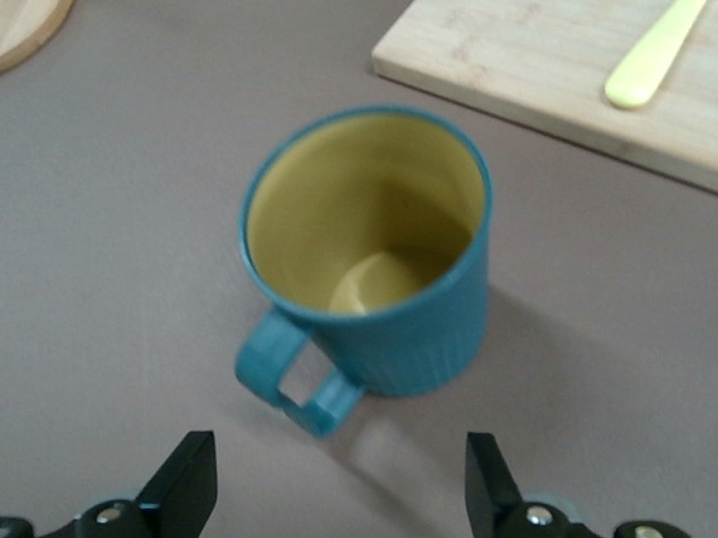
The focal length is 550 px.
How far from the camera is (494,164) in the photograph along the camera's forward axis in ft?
0.942

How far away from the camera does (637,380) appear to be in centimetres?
22.2

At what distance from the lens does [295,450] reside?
240 mm

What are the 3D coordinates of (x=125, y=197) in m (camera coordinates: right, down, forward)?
(-0.141, -0.043, 0.334)

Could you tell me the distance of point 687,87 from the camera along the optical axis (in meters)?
0.265

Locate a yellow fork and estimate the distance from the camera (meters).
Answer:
(681, 20), 0.279 meters

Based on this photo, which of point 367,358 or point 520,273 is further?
point 520,273

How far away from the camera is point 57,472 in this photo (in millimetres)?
260

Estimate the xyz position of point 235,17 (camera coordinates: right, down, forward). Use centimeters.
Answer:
(-8.9, -18.1, 39.5)

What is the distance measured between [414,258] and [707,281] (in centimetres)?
13.0

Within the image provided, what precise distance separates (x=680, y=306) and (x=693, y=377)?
0.031 metres

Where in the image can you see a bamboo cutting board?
[582, 55]

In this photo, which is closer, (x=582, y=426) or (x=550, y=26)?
(x=582, y=426)

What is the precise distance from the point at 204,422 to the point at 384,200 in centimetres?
13.1

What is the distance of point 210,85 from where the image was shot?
0.366m

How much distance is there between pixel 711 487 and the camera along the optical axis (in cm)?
19.9

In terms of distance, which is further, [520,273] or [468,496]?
[520,273]

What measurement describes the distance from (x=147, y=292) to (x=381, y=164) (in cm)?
15.6

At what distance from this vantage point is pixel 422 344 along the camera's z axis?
18.4 cm
